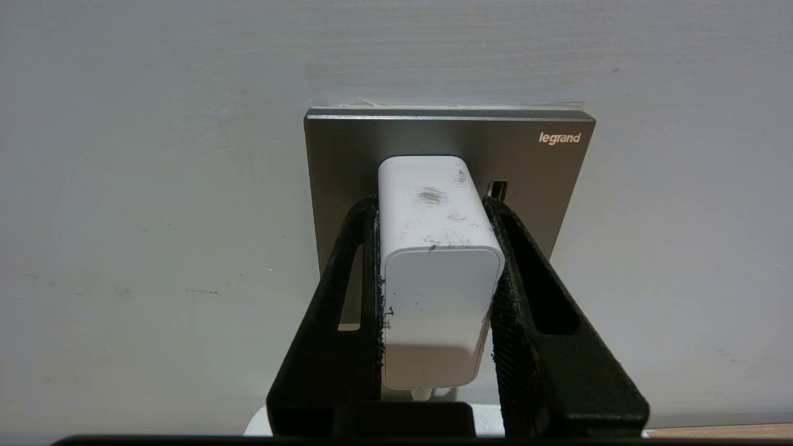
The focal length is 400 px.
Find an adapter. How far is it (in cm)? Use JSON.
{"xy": [440, 273], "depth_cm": 9.7}
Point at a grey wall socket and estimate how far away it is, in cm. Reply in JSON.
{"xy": [347, 148], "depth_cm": 11.8}
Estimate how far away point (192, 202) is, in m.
0.134
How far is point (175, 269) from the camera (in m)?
0.150
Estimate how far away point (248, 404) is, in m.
0.201
